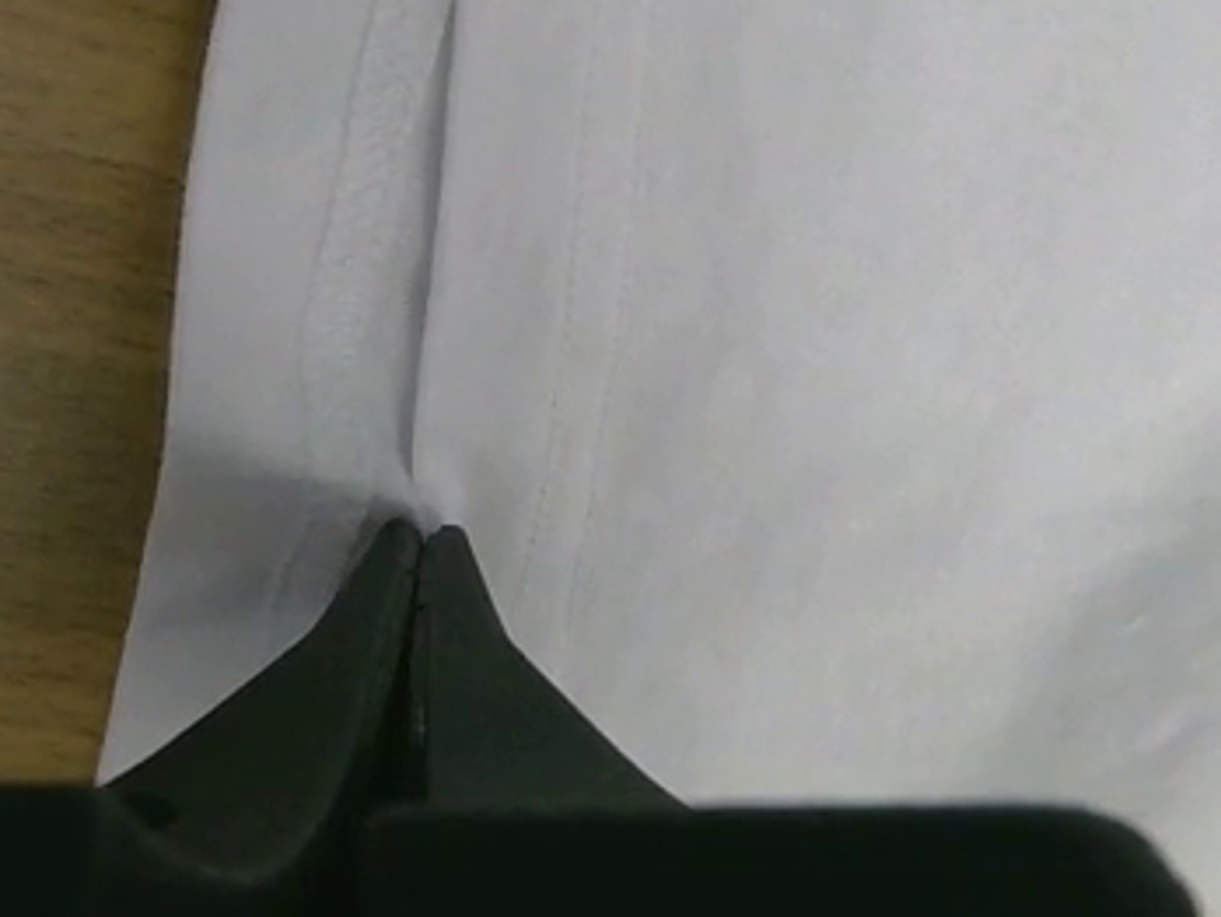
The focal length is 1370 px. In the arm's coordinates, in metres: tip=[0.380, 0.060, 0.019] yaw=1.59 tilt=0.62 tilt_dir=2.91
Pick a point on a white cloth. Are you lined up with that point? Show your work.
White cloth: pixel (893, 138)
Going straight down, the gripper lands at: (415, 544)
Error right in the picture ~ 0.052 m
Error up in the picture ~ 0.044 m
Picture right, in the arm's axes = (cos(yaw), sin(yaw)) = (cos(1.59), sin(1.59)) = (-0.019, 1.000)
Picture up, in the arm's axes = (-sin(yaw), cos(yaw)) = (-1.000, -0.019)
Move = error right * picture right + error up * picture up = 0.052 * (-0.019, 1.000) + 0.044 * (-1.000, -0.019) = (-0.045, 0.051) m
Goal = tip + move = (0.380, 0.060) + (-0.045, 0.051) = (0.335, 0.111) m
Length of the move = sqrt((-0.045)**2 + 0.051**2) = 0.068 m
Lined up (within 0.02 m)? 0.068 >= 0.02, so no
